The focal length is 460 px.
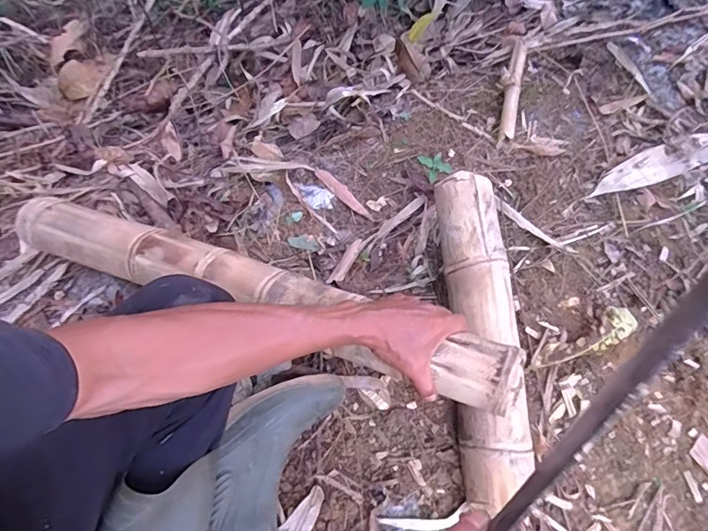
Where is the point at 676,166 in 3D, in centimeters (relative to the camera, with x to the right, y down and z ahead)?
(55.6, -17.1, 74.5)

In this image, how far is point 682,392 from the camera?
556 mm

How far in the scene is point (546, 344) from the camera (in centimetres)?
60.4

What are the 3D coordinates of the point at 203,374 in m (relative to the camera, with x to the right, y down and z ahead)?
(-0.116, 0.086, 0.367)

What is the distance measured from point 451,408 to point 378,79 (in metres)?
0.694

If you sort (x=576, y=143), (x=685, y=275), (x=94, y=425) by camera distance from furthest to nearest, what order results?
(x=576, y=143) > (x=685, y=275) > (x=94, y=425)

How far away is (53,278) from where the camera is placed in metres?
0.755

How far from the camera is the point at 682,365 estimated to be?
57.0 centimetres

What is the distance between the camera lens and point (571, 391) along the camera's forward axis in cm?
56.9

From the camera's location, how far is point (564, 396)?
568 millimetres

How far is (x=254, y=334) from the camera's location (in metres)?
0.389

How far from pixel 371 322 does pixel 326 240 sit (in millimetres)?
288

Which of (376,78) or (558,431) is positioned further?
(376,78)

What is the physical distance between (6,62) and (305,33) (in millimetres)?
855

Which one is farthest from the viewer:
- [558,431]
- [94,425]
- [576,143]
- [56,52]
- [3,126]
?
[56,52]

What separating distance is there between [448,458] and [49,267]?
679 millimetres

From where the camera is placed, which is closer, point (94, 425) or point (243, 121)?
point (94, 425)

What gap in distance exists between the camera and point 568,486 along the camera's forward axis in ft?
1.788

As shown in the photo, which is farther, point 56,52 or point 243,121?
point 56,52

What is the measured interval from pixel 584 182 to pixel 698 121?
28.1cm

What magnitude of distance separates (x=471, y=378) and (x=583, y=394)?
20.5 cm

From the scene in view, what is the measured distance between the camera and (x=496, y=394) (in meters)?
0.465

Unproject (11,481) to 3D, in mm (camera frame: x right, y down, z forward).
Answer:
(-277, 177, 393)
